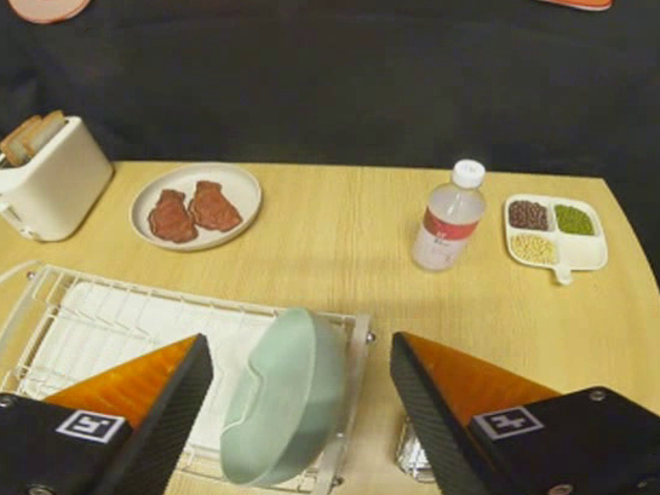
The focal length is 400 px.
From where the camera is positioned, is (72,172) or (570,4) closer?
(570,4)

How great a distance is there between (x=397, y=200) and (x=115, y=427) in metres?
0.500

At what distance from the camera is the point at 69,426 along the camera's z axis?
71 mm

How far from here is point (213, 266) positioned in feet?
1.586

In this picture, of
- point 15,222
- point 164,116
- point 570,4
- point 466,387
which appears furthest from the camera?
point 164,116

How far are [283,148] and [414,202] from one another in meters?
0.237

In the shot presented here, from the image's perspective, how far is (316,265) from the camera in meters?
0.482

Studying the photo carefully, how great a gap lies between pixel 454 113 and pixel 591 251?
0.297 metres

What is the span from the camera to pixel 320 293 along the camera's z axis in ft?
1.506

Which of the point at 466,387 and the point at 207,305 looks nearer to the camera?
the point at 466,387

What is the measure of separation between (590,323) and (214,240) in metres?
0.490

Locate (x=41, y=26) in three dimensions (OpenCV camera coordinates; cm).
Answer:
(-47.7, -41.6, 42.9)

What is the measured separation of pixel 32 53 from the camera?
479mm

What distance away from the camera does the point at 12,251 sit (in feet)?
1.647

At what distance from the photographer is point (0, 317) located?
1.398 ft

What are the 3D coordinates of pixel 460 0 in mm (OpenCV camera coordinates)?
(173, -339, 379)

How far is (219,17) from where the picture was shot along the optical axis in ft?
1.424

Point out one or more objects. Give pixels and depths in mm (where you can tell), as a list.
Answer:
- pale green plate (285, 398)
- dish rack (49, 326): 423 mm
- divided tray (587, 251): 456 mm
- toaster (45, 180): 438 mm
- bottle (448, 217): 376 mm
- round plate (145, 211): 528 mm
